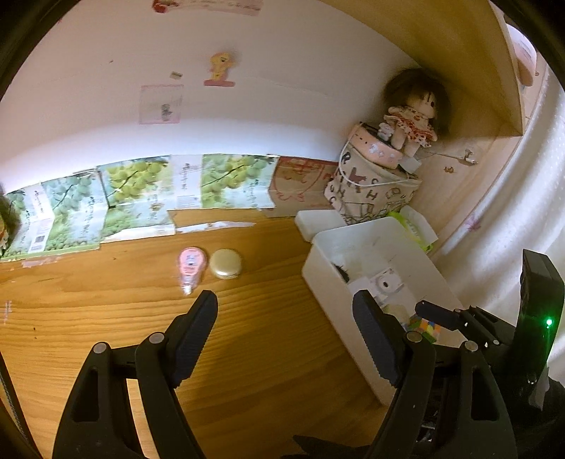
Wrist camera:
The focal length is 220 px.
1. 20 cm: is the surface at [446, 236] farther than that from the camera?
yes
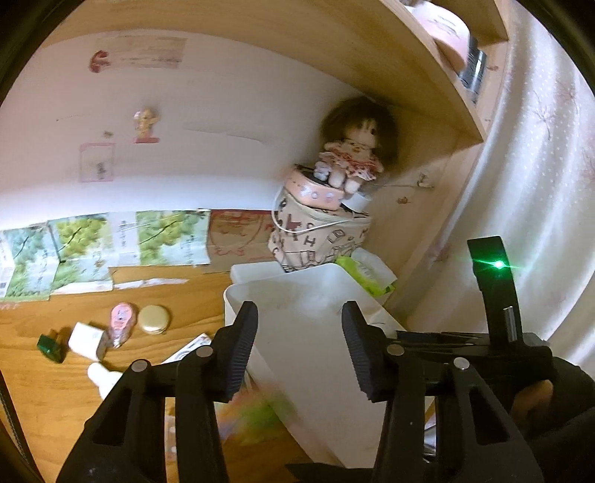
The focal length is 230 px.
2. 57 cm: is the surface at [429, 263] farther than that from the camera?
no
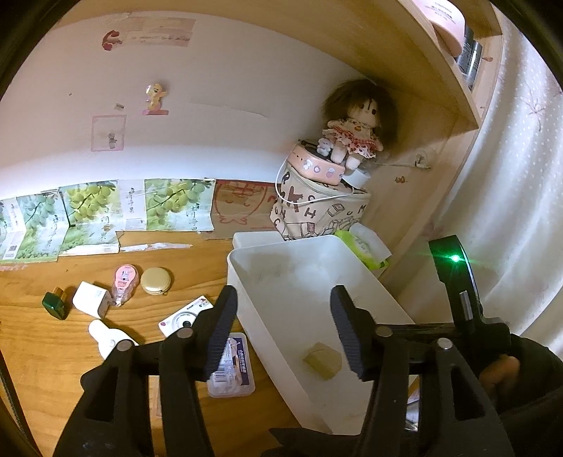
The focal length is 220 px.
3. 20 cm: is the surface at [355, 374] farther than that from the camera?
yes
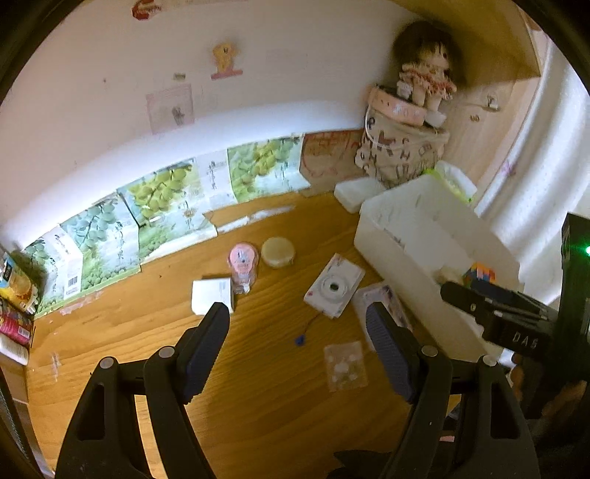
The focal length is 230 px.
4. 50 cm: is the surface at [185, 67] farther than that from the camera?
no
